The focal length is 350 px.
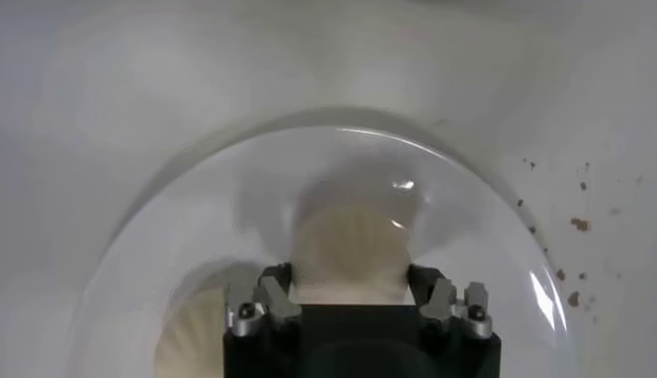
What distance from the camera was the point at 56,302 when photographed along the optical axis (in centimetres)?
22.6

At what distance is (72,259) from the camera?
0.23m

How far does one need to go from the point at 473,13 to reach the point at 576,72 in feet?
0.31

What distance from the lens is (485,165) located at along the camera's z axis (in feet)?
0.85

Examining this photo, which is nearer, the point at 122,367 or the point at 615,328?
the point at 122,367

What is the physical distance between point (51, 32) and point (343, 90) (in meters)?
0.20

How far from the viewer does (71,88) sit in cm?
23.8

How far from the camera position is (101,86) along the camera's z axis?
0.787 ft

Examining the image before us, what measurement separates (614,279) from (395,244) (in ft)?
0.59

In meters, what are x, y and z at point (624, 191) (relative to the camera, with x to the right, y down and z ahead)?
(0.230, 0.002, 0.268)

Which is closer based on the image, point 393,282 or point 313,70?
point 393,282

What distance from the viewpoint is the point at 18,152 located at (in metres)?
0.23

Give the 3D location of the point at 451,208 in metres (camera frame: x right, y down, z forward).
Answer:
(0.084, 0.013, 0.237)

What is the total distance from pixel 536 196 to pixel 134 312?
28.9 centimetres

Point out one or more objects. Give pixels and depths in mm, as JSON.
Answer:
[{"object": "baozi", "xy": [349, 242], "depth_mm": 229}]

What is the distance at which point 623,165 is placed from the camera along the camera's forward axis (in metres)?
0.27

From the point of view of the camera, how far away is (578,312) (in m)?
0.26

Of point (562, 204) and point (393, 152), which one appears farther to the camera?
point (562, 204)
